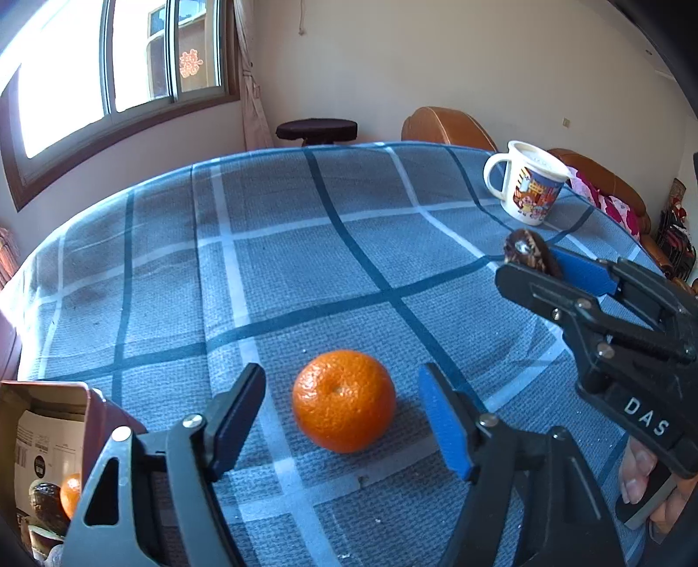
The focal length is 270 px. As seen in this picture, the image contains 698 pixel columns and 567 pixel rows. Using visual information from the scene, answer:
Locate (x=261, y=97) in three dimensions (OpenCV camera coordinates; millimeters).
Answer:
(-705, -1780, 1783)

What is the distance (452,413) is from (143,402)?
0.166m

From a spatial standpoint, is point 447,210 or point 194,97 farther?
point 194,97

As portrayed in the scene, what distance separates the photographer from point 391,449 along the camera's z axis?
0.377 feet

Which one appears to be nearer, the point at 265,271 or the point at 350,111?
the point at 265,271

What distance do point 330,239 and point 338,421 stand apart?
0.566ft

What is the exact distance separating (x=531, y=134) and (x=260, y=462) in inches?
113.81

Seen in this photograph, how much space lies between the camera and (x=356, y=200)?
0.884ft

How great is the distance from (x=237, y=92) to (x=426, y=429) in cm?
235.8

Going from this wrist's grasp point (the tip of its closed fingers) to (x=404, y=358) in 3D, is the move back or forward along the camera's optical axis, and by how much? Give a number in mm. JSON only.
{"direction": "forward", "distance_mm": 22}

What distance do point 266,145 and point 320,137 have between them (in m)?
0.605

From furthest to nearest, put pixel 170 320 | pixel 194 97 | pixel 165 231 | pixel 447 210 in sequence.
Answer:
pixel 194 97
pixel 447 210
pixel 165 231
pixel 170 320

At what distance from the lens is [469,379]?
140 millimetres

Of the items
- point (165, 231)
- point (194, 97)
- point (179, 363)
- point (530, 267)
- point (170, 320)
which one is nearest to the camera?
point (530, 267)

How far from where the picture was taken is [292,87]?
1737 mm

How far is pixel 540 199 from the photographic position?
260mm

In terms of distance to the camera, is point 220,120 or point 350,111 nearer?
point 220,120

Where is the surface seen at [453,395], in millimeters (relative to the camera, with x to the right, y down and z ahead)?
(39, 34, 83)

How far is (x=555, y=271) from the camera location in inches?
3.95

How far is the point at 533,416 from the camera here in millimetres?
120

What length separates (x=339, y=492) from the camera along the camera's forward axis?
0.327 feet

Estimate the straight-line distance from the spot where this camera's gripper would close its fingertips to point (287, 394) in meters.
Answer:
0.033

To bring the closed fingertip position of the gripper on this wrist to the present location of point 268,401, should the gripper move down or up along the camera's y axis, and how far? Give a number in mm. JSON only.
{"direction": "down", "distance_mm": 20}

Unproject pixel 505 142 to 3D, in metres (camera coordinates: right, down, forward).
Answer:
(1.517, -1.441, 1.801)

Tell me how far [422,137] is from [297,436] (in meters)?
1.573

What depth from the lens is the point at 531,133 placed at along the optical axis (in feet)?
5.421

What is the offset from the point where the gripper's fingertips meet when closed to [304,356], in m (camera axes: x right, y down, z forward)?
(-0.021, -0.001, 0.023)
